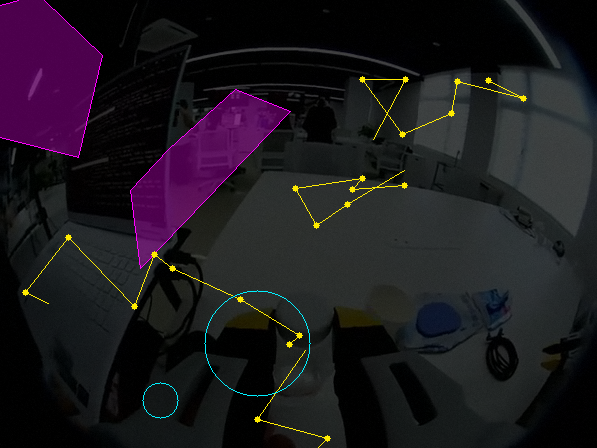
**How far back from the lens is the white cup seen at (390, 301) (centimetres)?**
23.4 cm

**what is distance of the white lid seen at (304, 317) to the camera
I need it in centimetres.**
9.6 cm

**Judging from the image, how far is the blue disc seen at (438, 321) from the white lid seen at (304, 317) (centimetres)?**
32.0 cm

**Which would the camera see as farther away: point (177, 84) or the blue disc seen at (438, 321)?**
the blue disc seen at (438, 321)

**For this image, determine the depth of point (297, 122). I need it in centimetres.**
304.8 cm

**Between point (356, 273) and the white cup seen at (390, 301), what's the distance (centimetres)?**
15.9 cm

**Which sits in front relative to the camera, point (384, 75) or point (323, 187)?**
point (323, 187)

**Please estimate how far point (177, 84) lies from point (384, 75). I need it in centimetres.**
602.1 cm

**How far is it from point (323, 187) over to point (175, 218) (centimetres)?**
191.7 cm

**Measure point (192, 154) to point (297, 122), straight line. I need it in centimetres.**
184.1 cm

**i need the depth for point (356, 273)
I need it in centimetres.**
39.3 cm

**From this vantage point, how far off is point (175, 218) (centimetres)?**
193.8 cm

